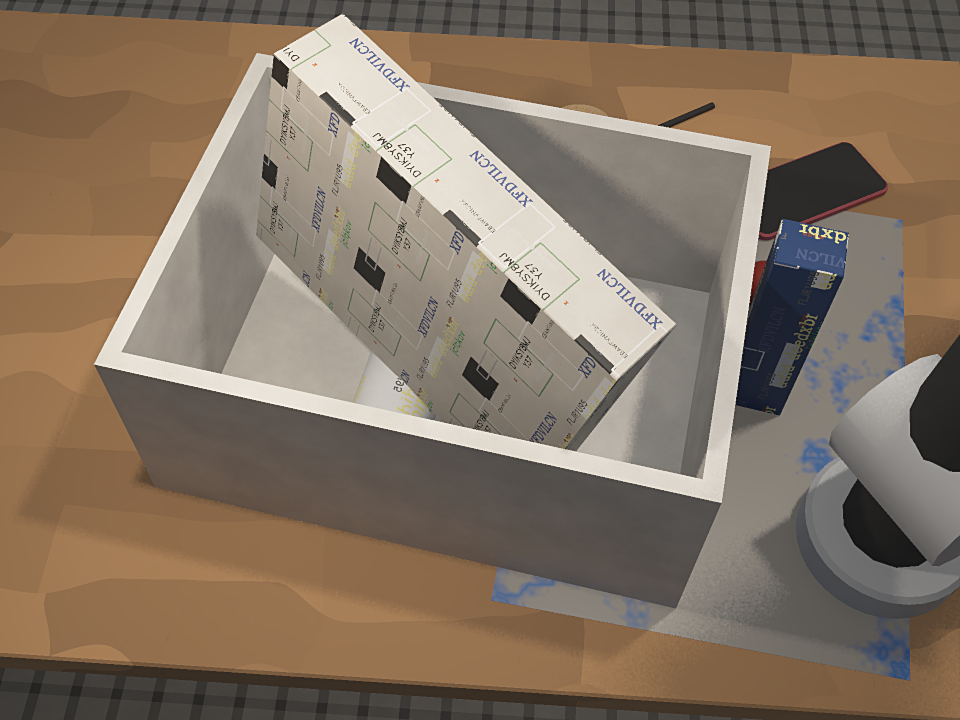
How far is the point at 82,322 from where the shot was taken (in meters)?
0.938

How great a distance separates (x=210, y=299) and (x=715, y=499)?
0.412 m

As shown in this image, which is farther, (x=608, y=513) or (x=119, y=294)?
(x=119, y=294)

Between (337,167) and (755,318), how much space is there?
31.7 cm

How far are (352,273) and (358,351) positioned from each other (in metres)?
0.146

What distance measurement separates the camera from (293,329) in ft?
3.059

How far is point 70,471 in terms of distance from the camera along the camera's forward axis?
0.860m

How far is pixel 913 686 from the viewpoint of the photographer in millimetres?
776

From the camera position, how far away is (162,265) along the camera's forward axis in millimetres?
757

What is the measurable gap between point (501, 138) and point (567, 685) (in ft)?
1.344

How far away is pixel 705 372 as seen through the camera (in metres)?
0.822

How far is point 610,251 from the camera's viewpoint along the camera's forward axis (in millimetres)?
946

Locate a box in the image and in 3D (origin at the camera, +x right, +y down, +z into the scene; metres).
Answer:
[441, 250], at (-0.024, -0.067, 0.684)

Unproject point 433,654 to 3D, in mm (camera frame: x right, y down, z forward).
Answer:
(-33, 206, 784)

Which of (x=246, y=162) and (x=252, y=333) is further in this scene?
(x=252, y=333)

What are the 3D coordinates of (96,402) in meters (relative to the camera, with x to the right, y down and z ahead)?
(-0.306, 0.034, 0.895)

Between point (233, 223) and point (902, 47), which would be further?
point (902, 47)

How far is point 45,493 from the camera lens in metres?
0.850
